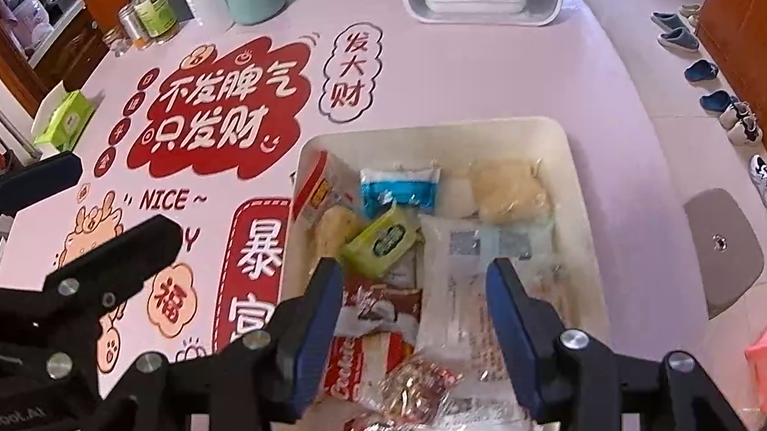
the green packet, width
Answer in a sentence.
I'd estimate 39 millimetres.

